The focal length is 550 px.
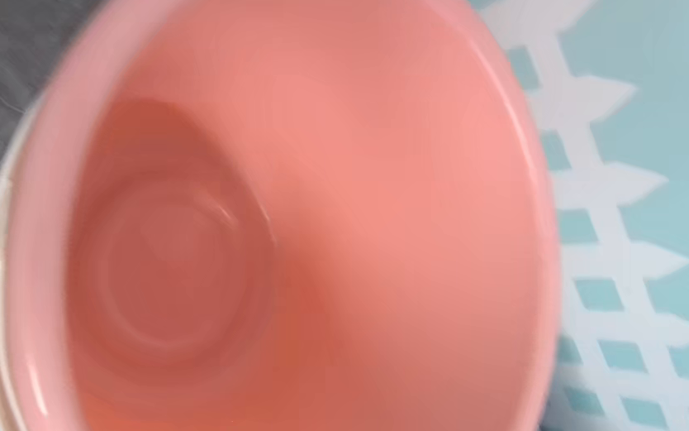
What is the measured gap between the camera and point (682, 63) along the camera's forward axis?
37.3 centimetres

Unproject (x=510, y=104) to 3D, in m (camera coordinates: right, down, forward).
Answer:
(0.065, -0.041, 0.248)

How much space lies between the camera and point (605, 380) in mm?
526

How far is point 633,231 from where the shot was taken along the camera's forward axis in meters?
0.441

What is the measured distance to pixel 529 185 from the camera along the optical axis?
25.4 centimetres

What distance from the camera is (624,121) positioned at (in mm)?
408

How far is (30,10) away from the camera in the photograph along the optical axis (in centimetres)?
28.9

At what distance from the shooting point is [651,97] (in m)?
0.392

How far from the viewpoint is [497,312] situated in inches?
10.00

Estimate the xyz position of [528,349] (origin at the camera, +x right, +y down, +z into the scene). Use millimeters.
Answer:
(74, 54, 245)

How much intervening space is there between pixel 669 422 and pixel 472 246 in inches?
14.19

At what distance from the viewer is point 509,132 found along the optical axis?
25.2cm

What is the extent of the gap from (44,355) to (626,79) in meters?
0.383

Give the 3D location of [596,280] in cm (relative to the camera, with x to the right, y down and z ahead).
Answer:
(19.4, 5.1, 47.9)

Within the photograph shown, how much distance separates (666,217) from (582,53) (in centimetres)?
12.2
